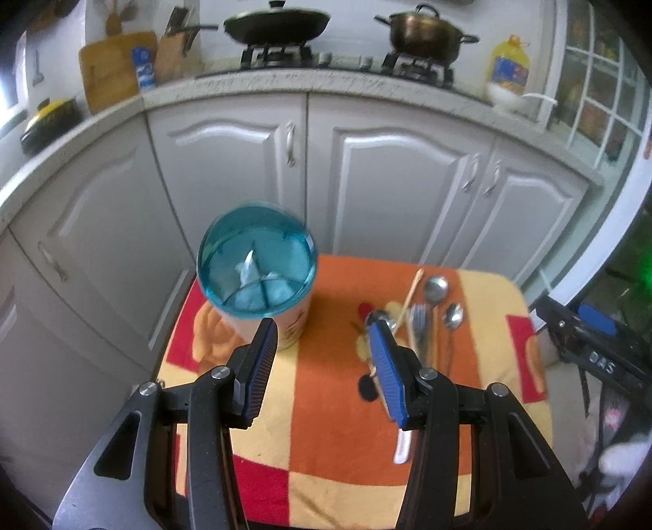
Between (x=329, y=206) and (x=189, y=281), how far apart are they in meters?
0.624

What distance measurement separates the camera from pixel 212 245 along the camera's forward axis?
247 millimetres

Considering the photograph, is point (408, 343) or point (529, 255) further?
point (529, 255)

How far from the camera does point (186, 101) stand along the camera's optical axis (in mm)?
442

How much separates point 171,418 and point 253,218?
0.235 m

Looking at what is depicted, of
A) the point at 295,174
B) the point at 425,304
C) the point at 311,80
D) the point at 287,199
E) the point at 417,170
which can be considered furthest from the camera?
the point at 287,199

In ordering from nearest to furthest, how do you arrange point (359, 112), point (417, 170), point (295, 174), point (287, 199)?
point (359, 112)
point (417, 170)
point (295, 174)
point (287, 199)

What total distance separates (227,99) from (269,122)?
11.7cm

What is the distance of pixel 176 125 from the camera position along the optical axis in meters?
0.493

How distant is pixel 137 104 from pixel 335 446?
30.86 inches

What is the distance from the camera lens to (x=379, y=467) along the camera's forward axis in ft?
0.680

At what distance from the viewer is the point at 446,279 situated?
390 millimetres

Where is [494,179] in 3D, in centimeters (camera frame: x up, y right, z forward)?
(22.5, 44.1, 50.8)

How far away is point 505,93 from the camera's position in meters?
0.451

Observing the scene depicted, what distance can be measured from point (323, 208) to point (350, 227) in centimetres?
9.7

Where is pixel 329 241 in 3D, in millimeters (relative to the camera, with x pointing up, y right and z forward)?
(76, 21, 759)

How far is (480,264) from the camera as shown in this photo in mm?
751

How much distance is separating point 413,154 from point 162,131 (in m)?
0.649

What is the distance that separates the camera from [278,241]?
282mm

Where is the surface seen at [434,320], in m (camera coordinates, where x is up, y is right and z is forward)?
(-0.078, 0.163, 0.335)

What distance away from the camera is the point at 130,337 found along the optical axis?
0.552m

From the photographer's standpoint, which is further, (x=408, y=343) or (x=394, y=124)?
(x=394, y=124)

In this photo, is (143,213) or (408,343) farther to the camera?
(143,213)
